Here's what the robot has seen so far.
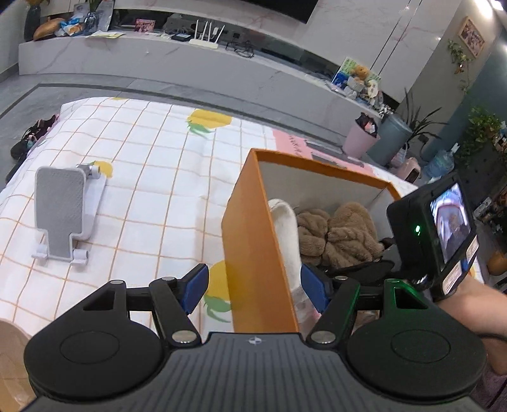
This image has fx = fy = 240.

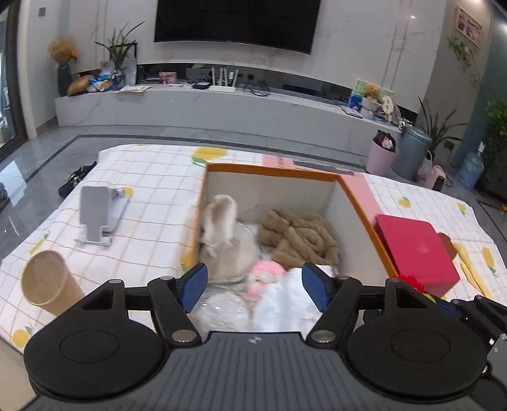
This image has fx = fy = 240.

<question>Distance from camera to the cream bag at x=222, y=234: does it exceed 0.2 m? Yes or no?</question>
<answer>yes</answer>
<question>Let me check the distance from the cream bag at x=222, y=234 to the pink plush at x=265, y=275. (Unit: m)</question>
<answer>0.072 m</answer>
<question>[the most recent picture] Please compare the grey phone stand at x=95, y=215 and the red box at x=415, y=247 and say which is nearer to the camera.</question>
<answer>the red box</answer>
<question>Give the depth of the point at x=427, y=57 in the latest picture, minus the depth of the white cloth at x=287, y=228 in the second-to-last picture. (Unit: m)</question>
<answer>1.105 m</answer>
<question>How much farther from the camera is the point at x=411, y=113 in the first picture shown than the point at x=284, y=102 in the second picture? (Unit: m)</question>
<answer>0.243 m</answer>
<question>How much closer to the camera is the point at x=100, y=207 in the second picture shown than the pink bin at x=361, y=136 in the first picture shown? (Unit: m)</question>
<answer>1.060 m</answer>
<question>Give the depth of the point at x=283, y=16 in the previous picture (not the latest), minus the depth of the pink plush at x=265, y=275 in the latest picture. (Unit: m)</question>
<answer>0.962 m</answer>
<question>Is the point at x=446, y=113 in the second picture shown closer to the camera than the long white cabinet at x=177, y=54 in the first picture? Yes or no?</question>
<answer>no</answer>
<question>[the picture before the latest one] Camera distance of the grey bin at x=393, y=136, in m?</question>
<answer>1.528 m</answer>
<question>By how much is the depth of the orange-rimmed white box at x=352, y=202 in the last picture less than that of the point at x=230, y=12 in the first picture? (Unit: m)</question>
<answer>0.873 m</answer>
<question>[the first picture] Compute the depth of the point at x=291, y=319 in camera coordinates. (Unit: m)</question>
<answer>0.126 m</answer>
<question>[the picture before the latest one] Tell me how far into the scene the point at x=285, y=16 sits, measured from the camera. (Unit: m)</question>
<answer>1.228 m</answer>
